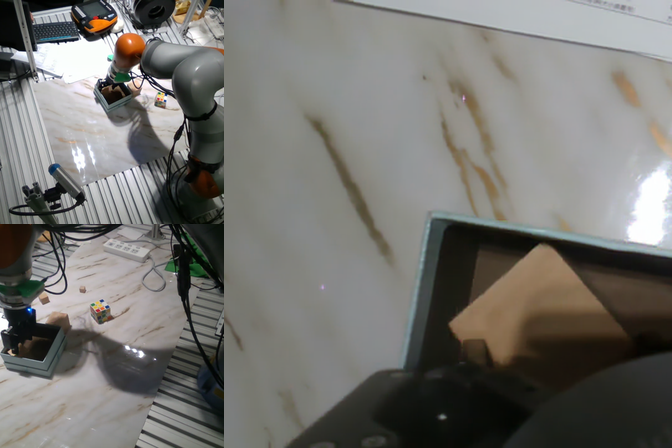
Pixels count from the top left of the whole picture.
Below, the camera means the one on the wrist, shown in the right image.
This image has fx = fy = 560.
**Please estimate how far the spot at pixel (324,211) lies from the spot at pixel (473,102). Give it in m.**
0.094 m

**Please estimate how far the spot at pixel (357,191) lies from the spot at pixel (605,33). Give it in m.**
0.141 m

**Please estimate how far the spot at pixel (450,85) lies from the spot at pixel (617,161). Give it in m.**
0.089 m

**What is the depth value of the spot at pixel (357,191)? Give it in m.**
0.286 m

**what depth is the spot at pixel (450,85) at
Give it in m.**
0.276 m

**Let me know the depth of the spot at pixel (324,211). Give it in m.**
0.290 m

